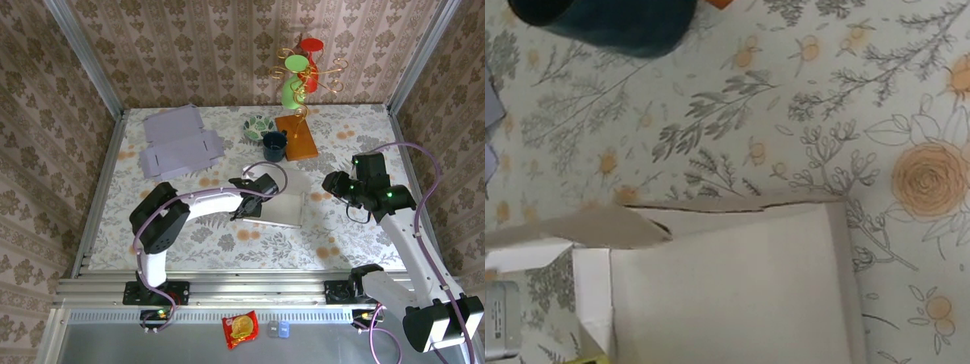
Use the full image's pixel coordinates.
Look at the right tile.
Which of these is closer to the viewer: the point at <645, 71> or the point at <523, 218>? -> The point at <645, 71>
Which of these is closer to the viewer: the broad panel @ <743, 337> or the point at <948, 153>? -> The point at <948, 153>
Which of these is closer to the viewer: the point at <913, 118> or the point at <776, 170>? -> The point at <913, 118>
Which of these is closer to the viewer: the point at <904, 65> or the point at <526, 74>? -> The point at <904, 65>
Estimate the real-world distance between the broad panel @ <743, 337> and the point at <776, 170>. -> 10.5 cm
